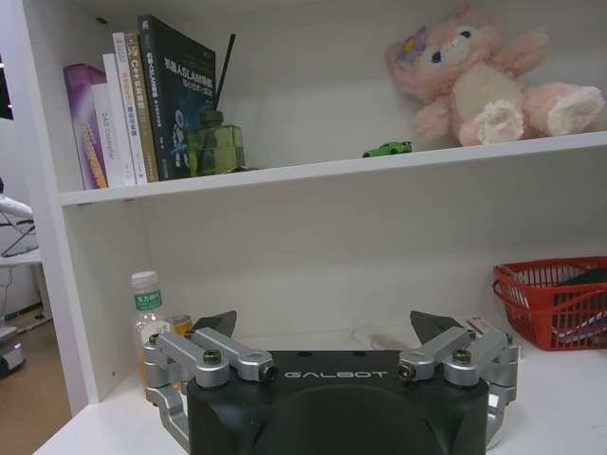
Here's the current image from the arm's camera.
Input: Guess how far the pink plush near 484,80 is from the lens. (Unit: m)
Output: around 0.617 metres
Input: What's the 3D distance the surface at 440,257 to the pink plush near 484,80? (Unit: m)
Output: around 0.342 metres
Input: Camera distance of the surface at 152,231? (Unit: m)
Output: around 0.814 metres
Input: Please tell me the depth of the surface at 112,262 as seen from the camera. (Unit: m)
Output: around 0.682 metres
